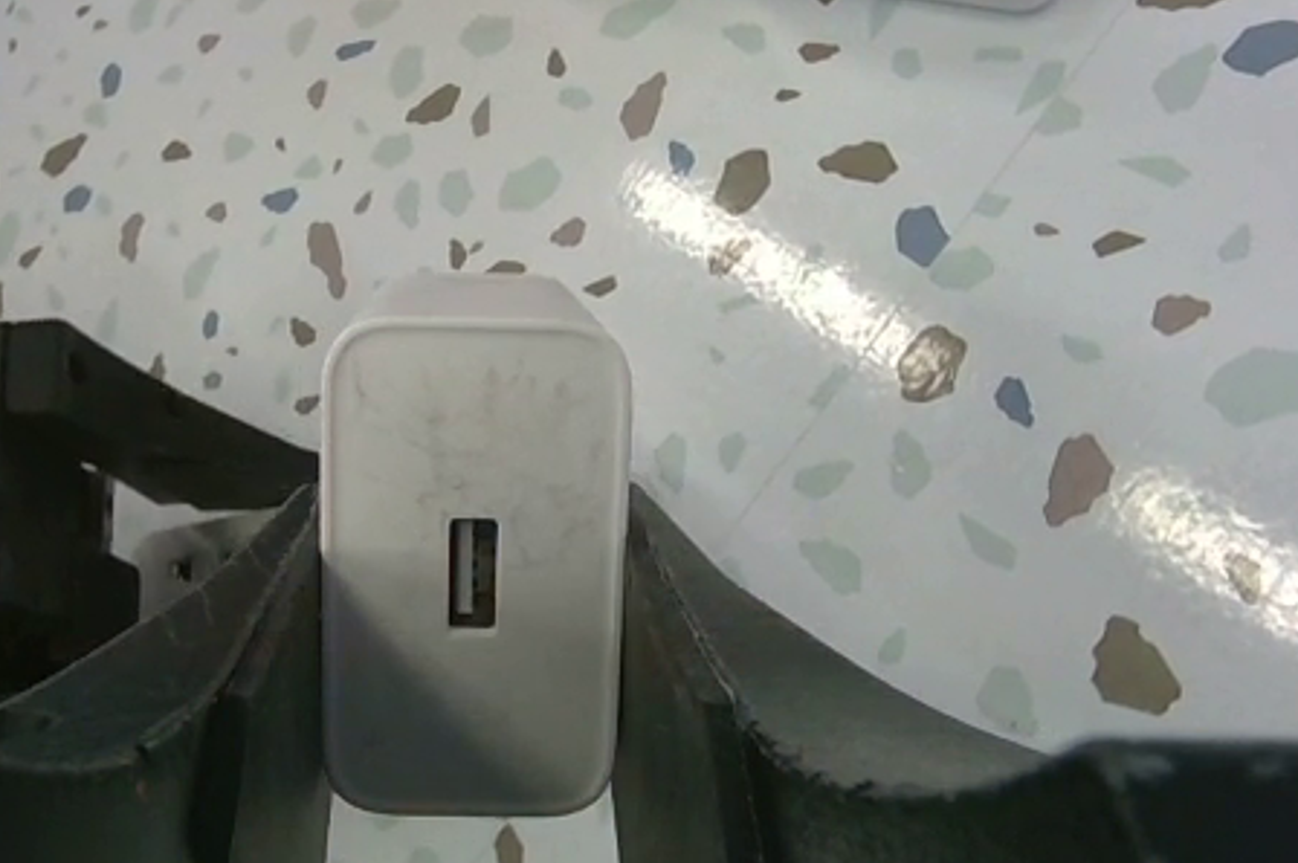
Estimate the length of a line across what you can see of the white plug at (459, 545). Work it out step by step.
True size ≈ 3.1 cm
Opposite edges: (320, 541), (624, 550)
Size in the image = sqrt((624 - 320)^2 + (550 - 541)^2) = 304 px
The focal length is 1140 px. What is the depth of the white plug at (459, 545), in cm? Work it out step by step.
Depth = focal length * true size / size in the image = 1140 * 3.1 / 304 = 11.6 cm
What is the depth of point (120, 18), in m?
0.468
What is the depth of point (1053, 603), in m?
0.243
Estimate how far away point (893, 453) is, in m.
0.268
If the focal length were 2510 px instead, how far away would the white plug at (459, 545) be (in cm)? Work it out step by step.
Depth = focal length * true size / size in the image = 2510 * 3.1 / 304 = 25.6 cm
